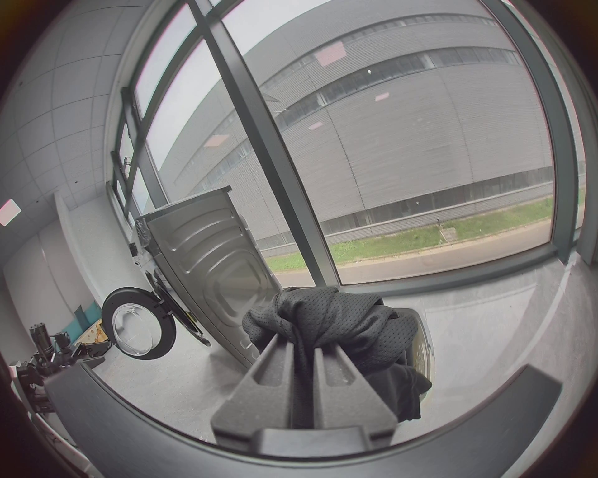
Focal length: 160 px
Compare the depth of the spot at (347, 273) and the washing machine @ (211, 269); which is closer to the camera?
Closer: the washing machine @ (211, 269)
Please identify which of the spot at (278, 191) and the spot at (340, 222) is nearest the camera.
The spot at (278, 191) is closer to the camera.
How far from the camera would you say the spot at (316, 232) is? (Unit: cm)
It's 83.8 cm away.
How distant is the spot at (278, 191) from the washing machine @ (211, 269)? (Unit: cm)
Best guess: 42.6 cm.
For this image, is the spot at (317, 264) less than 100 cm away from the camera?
Yes
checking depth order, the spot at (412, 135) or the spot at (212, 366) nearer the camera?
The spot at (412, 135) is closer to the camera.
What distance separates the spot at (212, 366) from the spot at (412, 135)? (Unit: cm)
Roughly 161.9 cm in a straight line.
